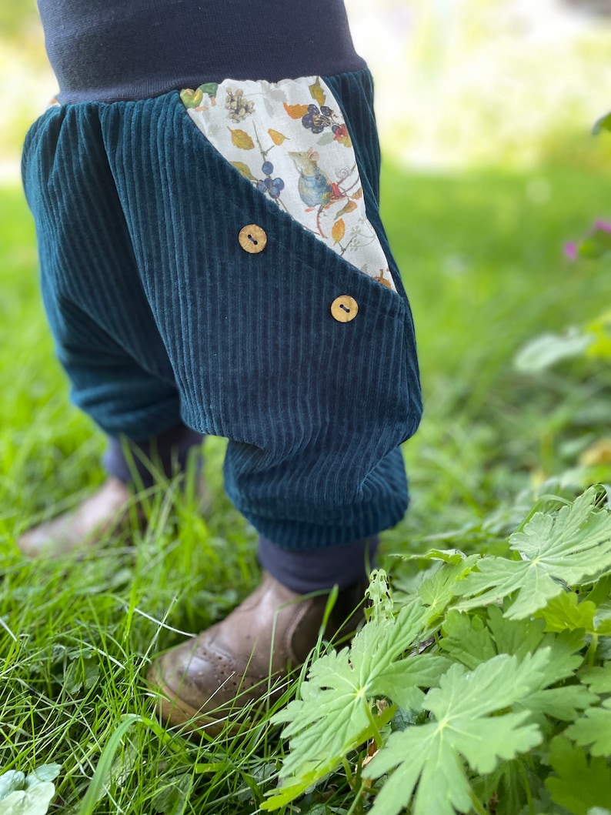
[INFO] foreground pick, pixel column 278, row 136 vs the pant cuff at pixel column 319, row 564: pixel column 278, row 136
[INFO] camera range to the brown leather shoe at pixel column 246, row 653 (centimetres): 53
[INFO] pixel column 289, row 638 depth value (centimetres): 54
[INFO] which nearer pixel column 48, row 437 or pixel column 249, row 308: pixel column 249, row 308
